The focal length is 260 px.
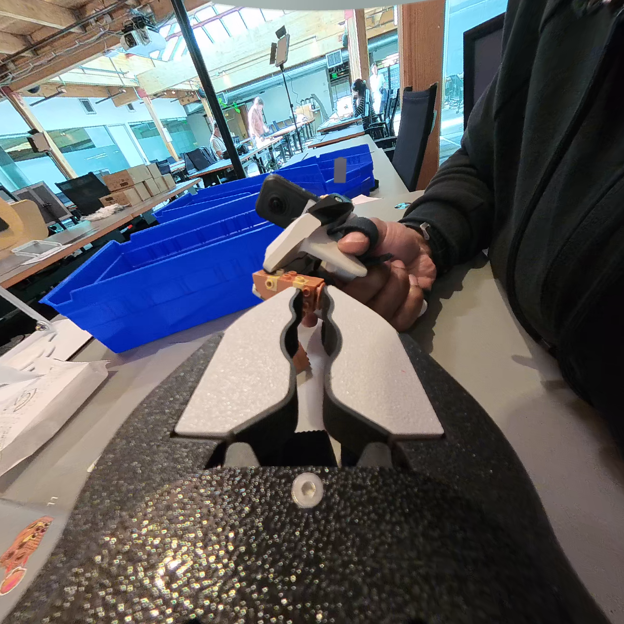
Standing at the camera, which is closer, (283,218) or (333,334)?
(333,334)

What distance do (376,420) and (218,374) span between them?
0.153ft

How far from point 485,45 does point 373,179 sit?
0.379 metres

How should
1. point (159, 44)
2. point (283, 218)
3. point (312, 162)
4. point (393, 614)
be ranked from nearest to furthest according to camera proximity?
point (393, 614) < point (283, 218) < point (312, 162) < point (159, 44)

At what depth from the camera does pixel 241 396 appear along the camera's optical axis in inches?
2.81

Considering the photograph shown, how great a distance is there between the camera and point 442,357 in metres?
0.227

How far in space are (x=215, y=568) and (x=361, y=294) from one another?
0.623 feet

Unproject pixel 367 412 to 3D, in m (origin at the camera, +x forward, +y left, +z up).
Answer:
(0.067, -0.014, -0.026)

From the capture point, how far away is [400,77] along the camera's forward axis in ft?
4.476

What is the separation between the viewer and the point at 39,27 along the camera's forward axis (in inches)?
166.89

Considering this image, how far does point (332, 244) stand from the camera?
7.14 inches

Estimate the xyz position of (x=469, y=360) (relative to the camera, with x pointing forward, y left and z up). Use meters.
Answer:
(0.218, -0.131, -0.040)

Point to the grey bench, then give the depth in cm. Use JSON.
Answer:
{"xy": [473, 354], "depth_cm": 22.1}

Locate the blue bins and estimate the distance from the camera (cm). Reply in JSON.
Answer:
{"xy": [175, 280], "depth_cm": 31.1}

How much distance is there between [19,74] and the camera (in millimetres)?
4586

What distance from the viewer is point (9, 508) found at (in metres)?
0.179

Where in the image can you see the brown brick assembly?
[287, 282]

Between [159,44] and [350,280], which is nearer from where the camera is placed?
[350,280]

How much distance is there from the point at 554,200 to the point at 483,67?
2.573ft

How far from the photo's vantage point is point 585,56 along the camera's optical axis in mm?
155
